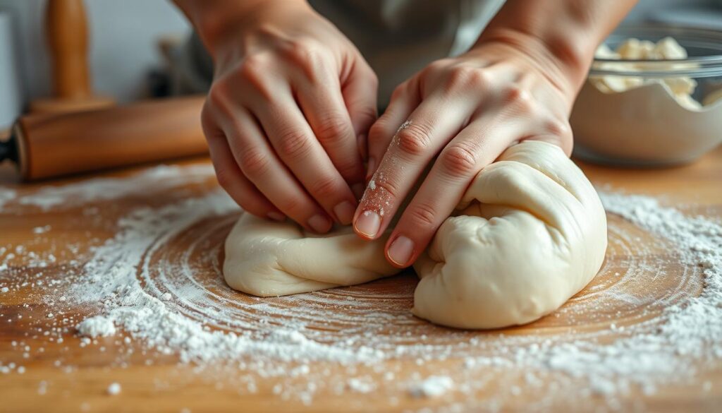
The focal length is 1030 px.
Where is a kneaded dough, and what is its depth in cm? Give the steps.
Position in the image: (465, 257)
Endpoints: (226, 274), (604, 228)
Span in the image = √((604 - 226)² + (274 - 228)²) = 381 px
Actual span ≈ 23.0 cm
Distance from the camera = focal length × actual span / span in the image = 1030 × 23.0 / 381 = 62.2 cm
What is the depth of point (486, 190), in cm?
63.1
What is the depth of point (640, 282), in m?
0.660
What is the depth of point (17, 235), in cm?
77.2
